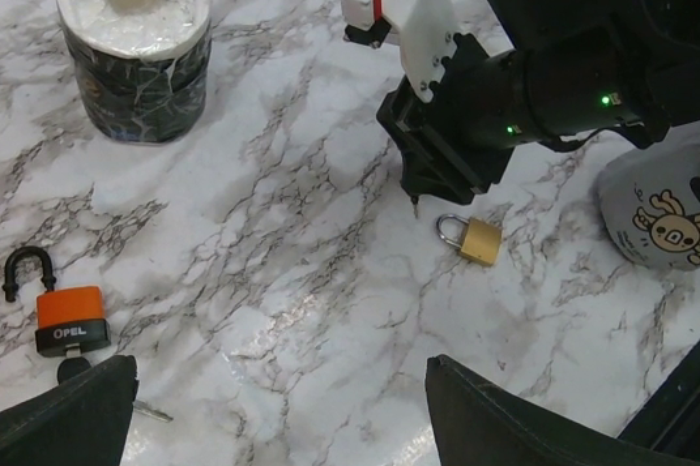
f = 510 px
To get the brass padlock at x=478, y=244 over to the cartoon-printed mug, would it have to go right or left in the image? right
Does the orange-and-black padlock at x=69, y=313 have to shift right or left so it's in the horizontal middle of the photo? right
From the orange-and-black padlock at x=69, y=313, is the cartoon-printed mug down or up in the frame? up
